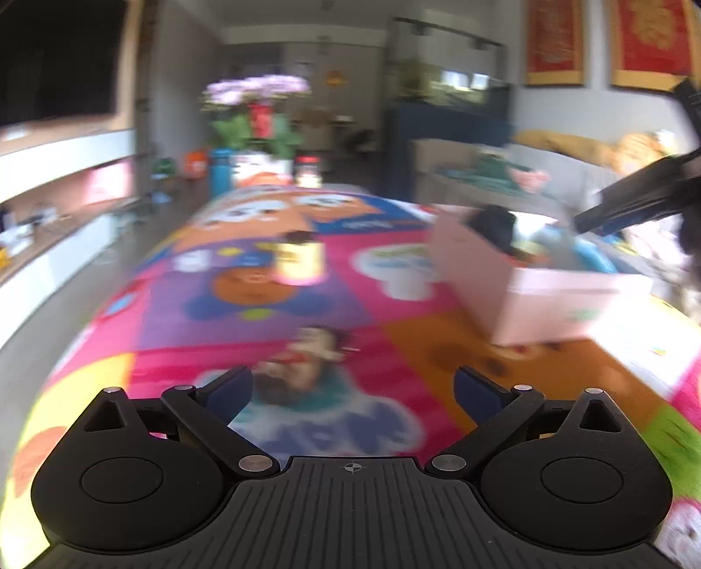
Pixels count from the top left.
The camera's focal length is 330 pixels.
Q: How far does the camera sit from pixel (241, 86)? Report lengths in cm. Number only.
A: 100.5
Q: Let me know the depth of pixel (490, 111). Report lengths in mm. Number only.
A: 2155
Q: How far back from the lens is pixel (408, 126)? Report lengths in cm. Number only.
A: 201.7
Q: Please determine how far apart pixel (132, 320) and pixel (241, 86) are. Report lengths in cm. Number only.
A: 111.8
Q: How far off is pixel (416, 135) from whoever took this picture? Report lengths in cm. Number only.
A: 204.3
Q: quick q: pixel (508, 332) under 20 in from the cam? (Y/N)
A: Y
